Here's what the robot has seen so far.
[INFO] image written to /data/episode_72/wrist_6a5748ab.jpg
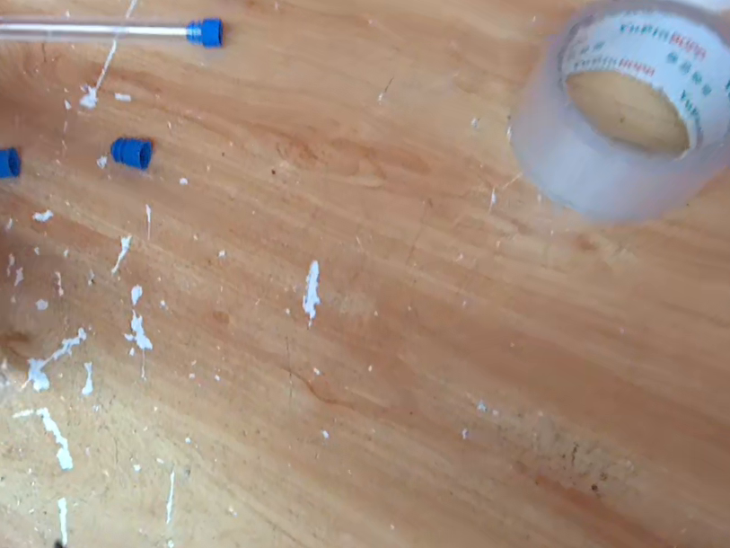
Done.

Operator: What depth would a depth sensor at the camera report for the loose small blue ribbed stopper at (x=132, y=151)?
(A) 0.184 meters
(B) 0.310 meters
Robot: (B)
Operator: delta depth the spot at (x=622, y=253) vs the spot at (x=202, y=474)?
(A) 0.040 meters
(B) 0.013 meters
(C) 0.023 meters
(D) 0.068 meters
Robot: (D)
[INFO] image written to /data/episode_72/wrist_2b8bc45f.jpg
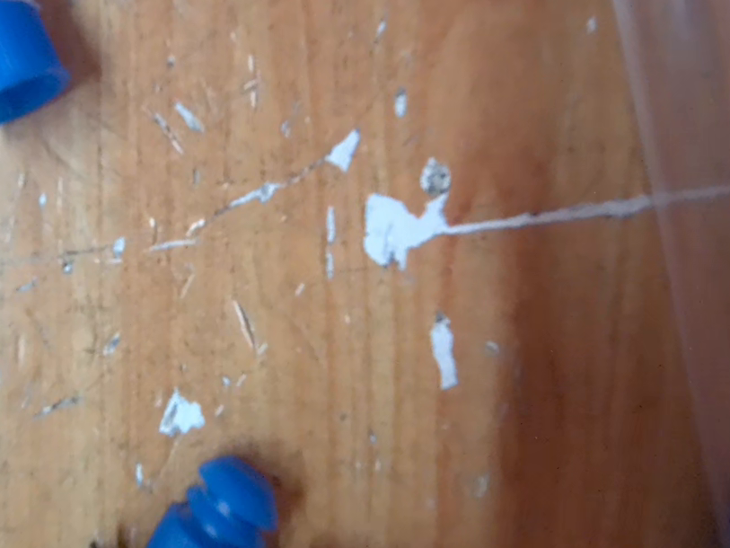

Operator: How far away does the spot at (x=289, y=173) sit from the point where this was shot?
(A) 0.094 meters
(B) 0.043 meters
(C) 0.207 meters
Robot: (A)
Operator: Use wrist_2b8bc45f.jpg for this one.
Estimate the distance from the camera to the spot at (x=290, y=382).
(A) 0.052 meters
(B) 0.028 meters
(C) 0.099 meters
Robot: (C)
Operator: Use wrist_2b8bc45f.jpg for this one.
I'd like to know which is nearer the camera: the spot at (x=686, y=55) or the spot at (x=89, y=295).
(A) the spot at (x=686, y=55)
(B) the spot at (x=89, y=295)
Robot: (B)
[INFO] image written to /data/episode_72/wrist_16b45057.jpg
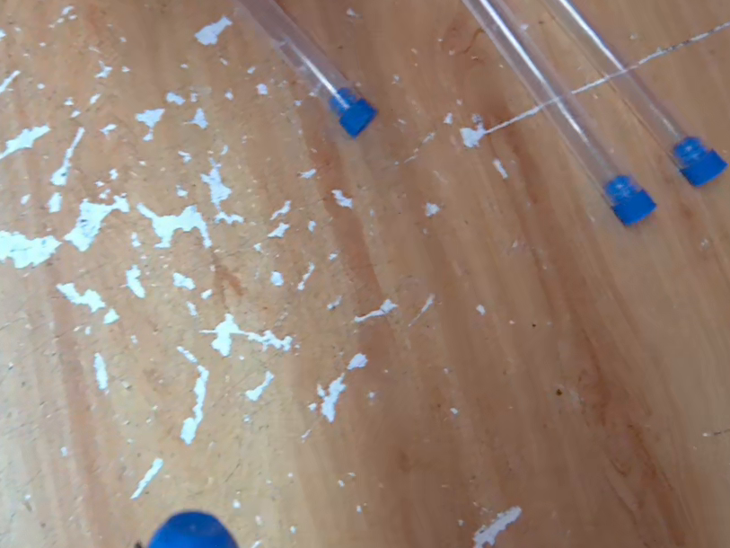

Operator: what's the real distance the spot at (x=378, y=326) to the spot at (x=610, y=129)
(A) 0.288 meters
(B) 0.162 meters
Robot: (B)
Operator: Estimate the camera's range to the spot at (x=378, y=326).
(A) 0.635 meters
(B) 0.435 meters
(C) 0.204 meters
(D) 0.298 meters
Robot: (D)
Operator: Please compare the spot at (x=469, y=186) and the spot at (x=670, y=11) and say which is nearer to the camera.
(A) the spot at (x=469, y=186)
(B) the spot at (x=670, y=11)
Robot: (A)
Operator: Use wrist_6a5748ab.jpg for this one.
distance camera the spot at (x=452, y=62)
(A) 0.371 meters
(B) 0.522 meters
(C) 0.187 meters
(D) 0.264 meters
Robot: (A)
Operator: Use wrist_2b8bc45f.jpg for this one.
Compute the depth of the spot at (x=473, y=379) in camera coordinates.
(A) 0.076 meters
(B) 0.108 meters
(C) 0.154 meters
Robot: (B)
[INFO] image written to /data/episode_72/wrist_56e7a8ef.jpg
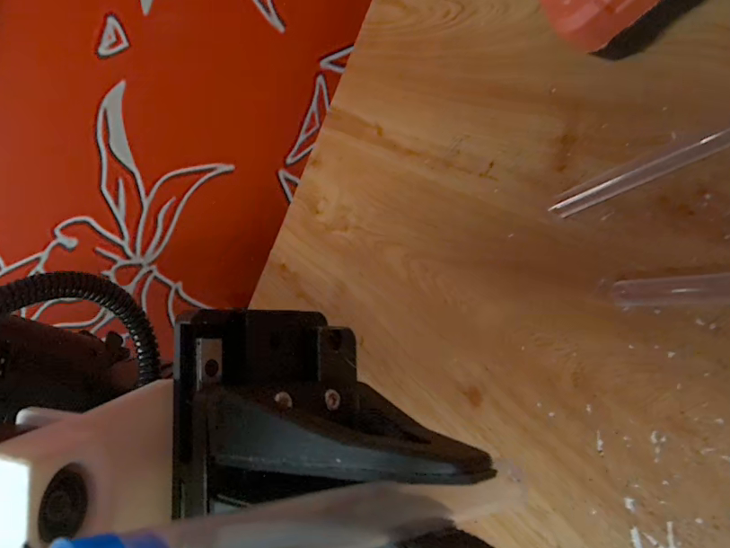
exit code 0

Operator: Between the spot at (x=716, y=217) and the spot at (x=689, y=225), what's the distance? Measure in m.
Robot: 0.013 meters
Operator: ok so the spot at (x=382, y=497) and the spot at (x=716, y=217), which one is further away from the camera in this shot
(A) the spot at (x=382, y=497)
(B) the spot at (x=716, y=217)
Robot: (B)
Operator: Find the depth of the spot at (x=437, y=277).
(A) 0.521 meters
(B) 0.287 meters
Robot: (A)
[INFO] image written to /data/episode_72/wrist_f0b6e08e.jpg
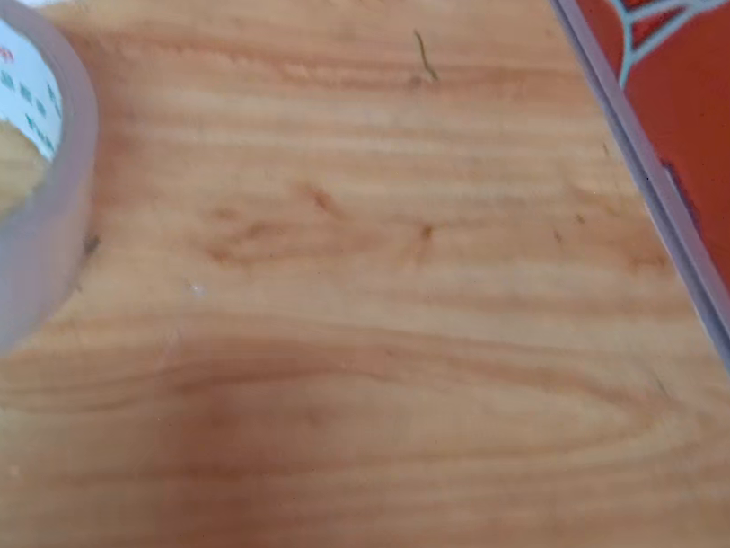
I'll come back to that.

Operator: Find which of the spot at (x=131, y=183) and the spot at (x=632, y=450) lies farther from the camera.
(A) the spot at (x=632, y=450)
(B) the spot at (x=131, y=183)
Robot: (A)
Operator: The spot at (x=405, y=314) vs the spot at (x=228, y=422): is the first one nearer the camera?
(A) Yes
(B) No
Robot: (B)
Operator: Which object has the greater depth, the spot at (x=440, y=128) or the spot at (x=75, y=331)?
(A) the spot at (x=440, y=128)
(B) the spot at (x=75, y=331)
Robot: (A)
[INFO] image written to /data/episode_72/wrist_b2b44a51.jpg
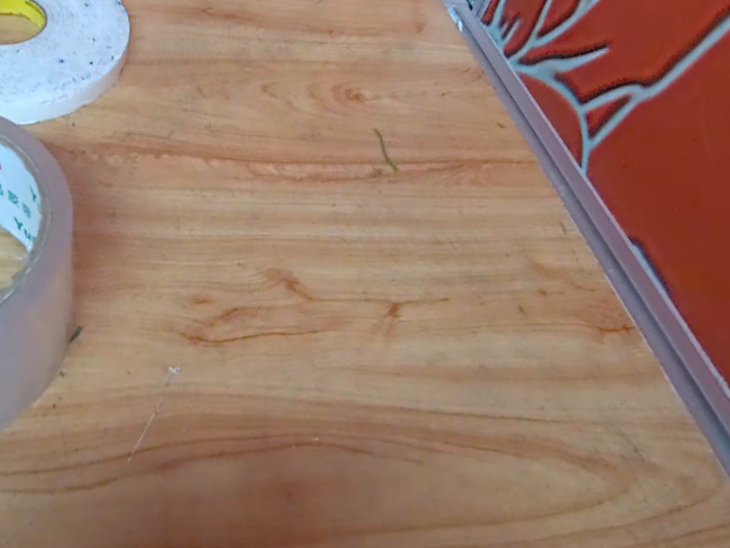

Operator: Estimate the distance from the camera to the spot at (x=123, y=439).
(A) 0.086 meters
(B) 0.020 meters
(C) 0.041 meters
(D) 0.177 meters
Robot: (D)
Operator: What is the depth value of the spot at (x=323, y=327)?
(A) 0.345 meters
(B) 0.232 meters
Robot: (B)
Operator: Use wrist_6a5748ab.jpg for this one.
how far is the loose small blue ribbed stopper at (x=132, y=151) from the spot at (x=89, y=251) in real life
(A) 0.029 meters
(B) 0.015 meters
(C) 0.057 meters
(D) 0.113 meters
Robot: (C)
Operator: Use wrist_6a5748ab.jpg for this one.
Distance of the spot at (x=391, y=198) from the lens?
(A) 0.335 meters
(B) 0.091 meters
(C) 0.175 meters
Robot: (A)
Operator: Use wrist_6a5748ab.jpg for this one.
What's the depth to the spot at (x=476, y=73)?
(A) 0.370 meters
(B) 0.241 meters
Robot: (A)
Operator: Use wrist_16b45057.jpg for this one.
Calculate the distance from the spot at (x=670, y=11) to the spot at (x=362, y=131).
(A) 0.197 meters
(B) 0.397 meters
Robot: (A)
